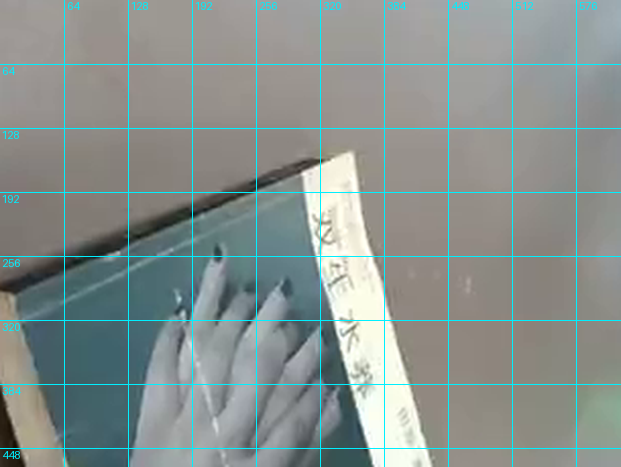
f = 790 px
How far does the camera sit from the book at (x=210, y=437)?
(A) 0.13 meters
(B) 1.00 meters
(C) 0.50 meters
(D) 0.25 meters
(D) 0.25 meters
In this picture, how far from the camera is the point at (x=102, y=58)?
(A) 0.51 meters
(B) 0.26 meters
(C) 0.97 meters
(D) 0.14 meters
(B) 0.26 meters
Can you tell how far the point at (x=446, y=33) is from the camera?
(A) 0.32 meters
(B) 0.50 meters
(B) 0.50 meters
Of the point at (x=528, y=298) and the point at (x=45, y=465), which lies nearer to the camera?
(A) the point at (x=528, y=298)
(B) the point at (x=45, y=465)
(B) the point at (x=45, y=465)
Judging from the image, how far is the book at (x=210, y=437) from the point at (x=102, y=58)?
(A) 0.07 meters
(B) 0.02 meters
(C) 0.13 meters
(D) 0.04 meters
(C) 0.13 meters
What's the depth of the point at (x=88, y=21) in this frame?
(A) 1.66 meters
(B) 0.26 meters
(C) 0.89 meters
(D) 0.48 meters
(B) 0.26 meters
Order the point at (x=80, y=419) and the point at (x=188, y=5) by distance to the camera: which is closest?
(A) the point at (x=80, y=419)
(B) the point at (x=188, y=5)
(A) the point at (x=80, y=419)
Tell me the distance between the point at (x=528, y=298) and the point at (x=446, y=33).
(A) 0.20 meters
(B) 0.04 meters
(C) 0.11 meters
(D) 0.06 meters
(A) 0.20 meters
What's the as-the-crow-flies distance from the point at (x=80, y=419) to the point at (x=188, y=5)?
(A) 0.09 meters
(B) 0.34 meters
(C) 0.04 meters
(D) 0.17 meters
(D) 0.17 meters
